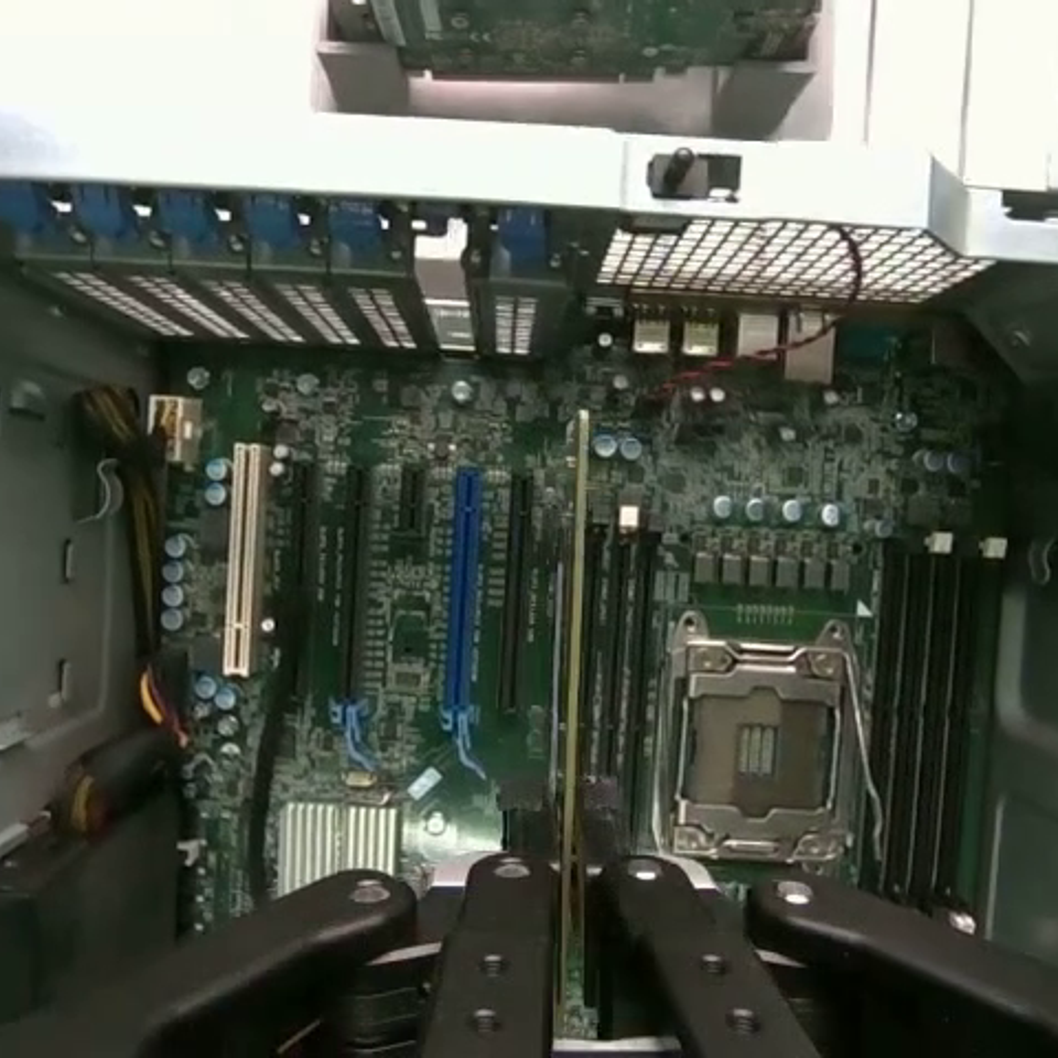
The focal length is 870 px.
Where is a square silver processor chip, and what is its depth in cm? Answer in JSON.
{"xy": [761, 781], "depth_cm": 33.3}
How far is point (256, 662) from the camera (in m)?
0.329
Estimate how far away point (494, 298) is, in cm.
24.0
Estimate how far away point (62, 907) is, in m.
0.236
